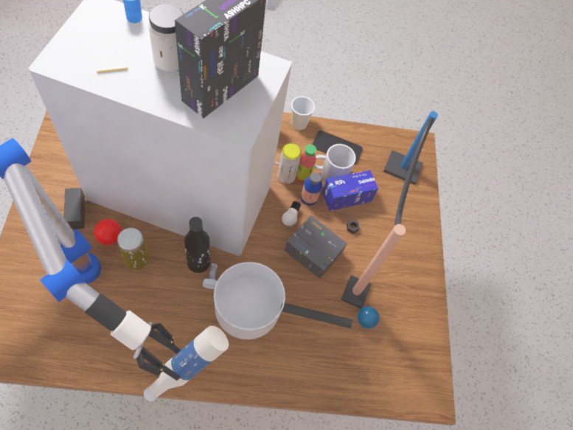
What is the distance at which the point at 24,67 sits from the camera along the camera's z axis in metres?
2.582

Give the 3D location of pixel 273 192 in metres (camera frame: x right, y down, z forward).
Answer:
(-0.036, -0.066, 1.500)

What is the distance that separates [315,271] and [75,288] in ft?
1.980

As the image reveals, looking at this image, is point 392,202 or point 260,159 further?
point 392,202

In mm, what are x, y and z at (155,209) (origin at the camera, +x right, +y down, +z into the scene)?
(-328, -15, 1318)

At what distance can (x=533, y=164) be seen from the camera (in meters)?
2.679

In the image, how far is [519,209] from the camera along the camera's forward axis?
253.8 centimetres

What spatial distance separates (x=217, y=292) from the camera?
1288 mm

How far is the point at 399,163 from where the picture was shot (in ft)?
5.191

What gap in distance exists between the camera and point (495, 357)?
2175 millimetres

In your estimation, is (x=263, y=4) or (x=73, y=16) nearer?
(x=263, y=4)

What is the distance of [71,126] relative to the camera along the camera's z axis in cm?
110.8

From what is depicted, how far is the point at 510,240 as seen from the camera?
2.450 meters

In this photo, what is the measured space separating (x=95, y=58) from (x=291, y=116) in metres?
0.686

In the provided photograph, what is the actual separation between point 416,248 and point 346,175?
0.930 feet

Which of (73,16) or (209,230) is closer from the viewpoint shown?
(73,16)

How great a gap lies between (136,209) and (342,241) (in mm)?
543
